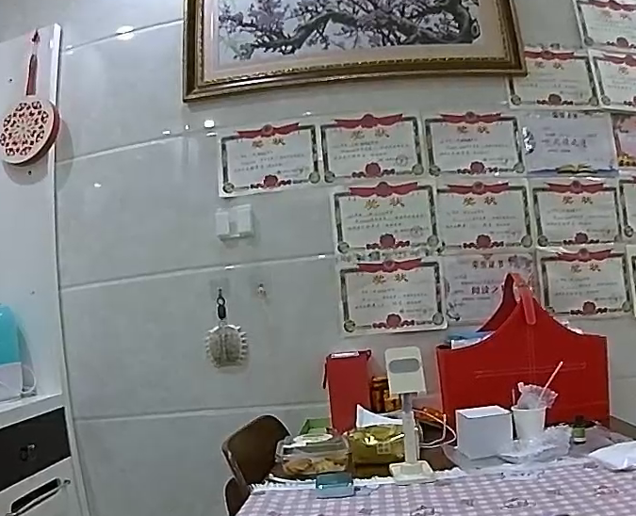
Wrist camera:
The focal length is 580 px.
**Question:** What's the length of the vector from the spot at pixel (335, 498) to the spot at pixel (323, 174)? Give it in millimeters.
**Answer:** 930 millimeters

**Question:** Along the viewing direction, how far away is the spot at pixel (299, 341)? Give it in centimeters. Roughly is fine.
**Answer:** 155 centimeters

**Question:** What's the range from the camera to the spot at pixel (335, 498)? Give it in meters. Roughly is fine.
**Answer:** 0.90 meters

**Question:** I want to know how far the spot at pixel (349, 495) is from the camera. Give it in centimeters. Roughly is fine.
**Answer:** 91 centimeters

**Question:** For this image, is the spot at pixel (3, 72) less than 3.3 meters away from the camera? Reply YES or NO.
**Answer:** YES

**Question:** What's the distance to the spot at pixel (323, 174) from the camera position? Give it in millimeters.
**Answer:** 1587 millimeters

